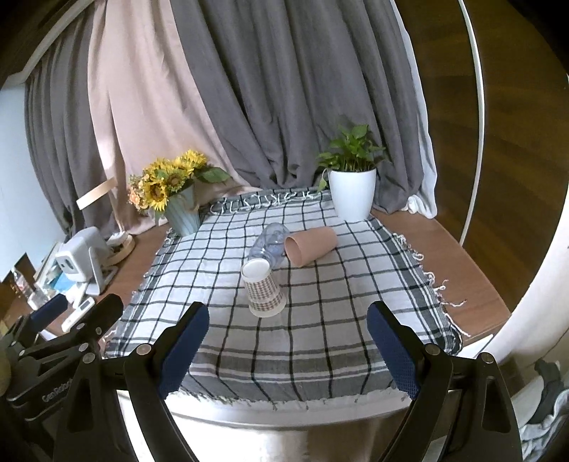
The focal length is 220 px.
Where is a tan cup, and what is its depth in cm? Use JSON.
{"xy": [307, 246], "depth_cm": 46.4}
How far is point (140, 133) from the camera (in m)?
0.588
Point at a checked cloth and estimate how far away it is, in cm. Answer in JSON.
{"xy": [317, 350], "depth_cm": 32.1}
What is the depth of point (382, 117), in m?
0.505
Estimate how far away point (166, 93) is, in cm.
52.7
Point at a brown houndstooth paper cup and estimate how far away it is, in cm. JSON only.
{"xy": [267, 300], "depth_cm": 37.8}
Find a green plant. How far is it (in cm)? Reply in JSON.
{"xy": [356, 153], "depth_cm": 50.7}
